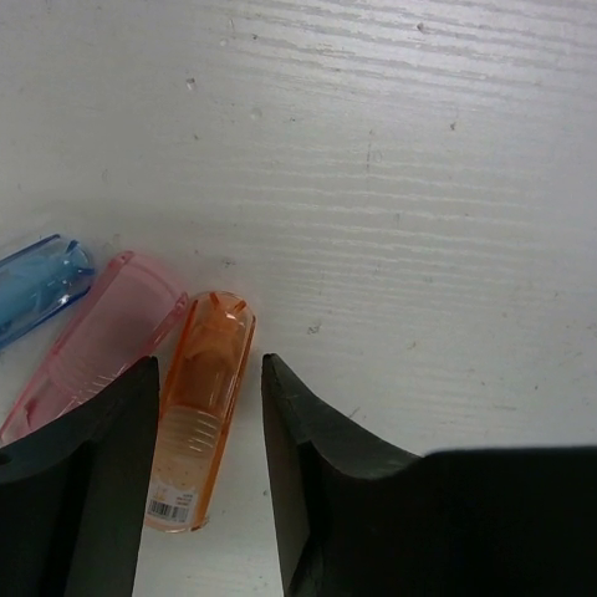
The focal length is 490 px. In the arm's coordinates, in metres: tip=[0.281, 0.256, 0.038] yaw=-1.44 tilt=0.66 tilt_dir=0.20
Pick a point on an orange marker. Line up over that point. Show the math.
Orange marker: pixel (209, 360)
Where the gripper would land: (210, 363)
Error right in the image ≈ -0.001 m
Error up in the image ≈ 0.001 m
Image right, in the arm's axes = (cos(yaw), sin(yaw)) = (cos(-1.44), sin(-1.44)) = (0.130, -0.991)
Image up, in the arm's axes = (-sin(yaw), cos(yaw)) = (0.991, 0.130)
Move = error right × image right + error up × image up = -0.001 × (0.130, -0.991) + 0.001 × (0.991, 0.130) = (0.001, 0.001) m
Goal = tip + move = (0.281, 0.256) + (0.001, 0.001) = (0.282, 0.257) m
Length of the move = √(0.001² + 0.001²) = 0.001 m
Lined up already (within 0.02 m)? 0.001 < 0.02, so yes
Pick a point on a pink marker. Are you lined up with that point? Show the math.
Pink marker: pixel (134, 304)
Where the gripper would land: (210, 363)
Error right in the image ≈ -0.022 m
Error up in the image ≈ 0.019 m
Image right, in the arm's axes = (cos(yaw), sin(yaw)) = (cos(-1.44), sin(-1.44)) = (0.130, -0.991)
Image up, in the arm's axes = (-sin(yaw), cos(yaw)) = (0.991, 0.130)
Move = error right × image right + error up × image up = -0.022 × (0.130, -0.991) + 0.019 × (0.991, 0.130) = (0.016, 0.024) m
Goal = tip + move = (0.281, 0.256) + (0.016, 0.024) = (0.297, 0.280) m
Length of the move = √(0.016² + 0.024²) = 0.029 m
Lined up (within 0.02 m)? 0.029 ≥ 0.02, so no
